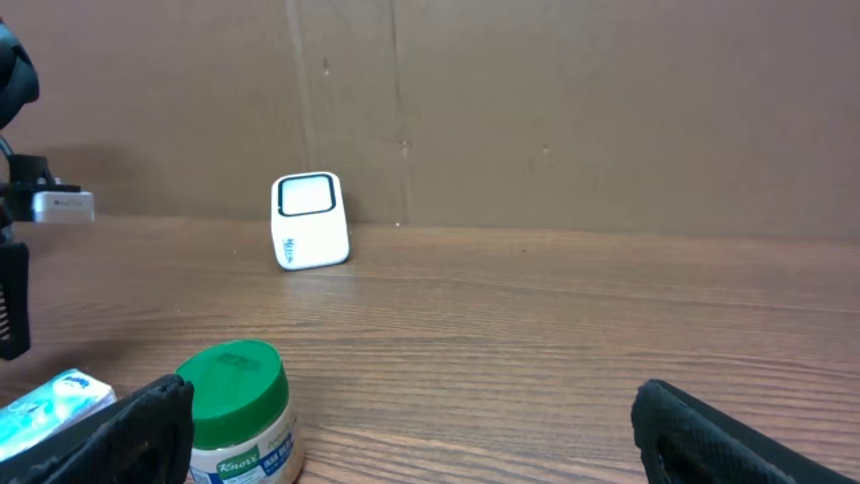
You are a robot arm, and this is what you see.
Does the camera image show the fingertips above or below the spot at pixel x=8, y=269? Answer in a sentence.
In the camera image, the fingertips are below the spot at pixel x=8, y=269.
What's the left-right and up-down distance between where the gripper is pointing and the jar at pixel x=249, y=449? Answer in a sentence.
I'd say 10.0 cm left and 13.6 cm down.
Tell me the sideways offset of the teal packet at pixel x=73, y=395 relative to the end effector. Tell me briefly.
26.5 cm left or so.
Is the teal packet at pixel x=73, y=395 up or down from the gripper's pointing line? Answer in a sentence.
Move the gripper down.
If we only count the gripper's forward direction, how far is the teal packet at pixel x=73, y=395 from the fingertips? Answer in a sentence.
That'd be 17.1 cm.
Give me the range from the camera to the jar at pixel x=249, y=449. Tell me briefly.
24.2 cm, roughly.
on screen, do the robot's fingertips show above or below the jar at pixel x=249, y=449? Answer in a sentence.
In the image, the robot's fingertips are above the jar at pixel x=249, y=449.
